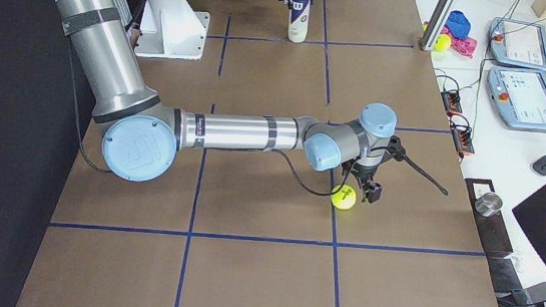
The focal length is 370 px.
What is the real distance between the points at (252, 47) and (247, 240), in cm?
76.3
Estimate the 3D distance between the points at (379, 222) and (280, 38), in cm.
80.9
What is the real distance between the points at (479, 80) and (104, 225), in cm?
147.5
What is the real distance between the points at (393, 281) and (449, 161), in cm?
43.3
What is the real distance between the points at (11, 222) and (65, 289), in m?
0.254
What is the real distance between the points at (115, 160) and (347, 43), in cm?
111.4
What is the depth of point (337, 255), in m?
0.991
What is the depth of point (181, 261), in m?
0.981
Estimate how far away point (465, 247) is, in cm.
100.1
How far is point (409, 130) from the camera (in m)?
1.222
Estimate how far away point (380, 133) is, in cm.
75.7
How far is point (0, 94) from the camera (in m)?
0.911
